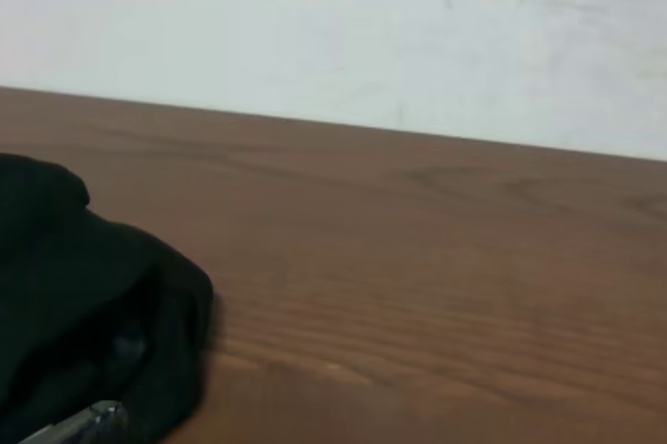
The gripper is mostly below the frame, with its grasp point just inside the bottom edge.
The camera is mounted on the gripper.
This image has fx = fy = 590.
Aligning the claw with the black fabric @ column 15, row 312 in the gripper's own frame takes 0.14 meters to the left and 0.05 meters down.
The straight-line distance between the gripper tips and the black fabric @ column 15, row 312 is 0.18 meters.
